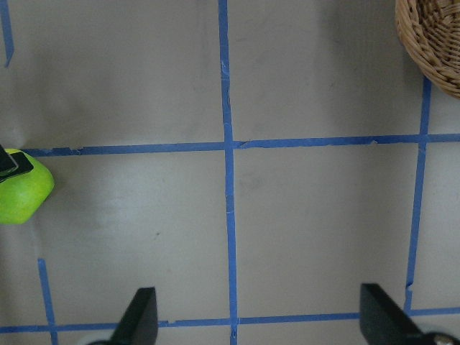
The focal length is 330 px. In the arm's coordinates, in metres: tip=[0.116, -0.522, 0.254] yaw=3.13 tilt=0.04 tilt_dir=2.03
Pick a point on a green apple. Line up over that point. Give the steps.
Green apple: pixel (24, 192)
Where the gripper would land: (237, 189)
Offset right in the image ≈ -0.226 m
Offset up in the image ≈ 0.013 m
Image right, in the arm's axes = (cos(yaw), sin(yaw)) = (cos(3.13), sin(3.13)) = (-1.000, 0.012)
Image up, in the arm's axes = (-sin(yaw), cos(yaw)) = (-0.012, -1.000)
Move = offset right * image right + offset up * image up = -0.226 * (-1.000, 0.012) + 0.013 * (-0.012, -1.000) = (0.226, -0.016) m
Target = tip + move = (0.116, -0.522) + (0.226, -0.016) = (0.342, -0.538) m
Length of the move = sqrt(0.226^2 + (-0.016)^2) = 0.227 m
Lined up to begin with (within 0.02 m)? 0.227 >= 0.02, so no
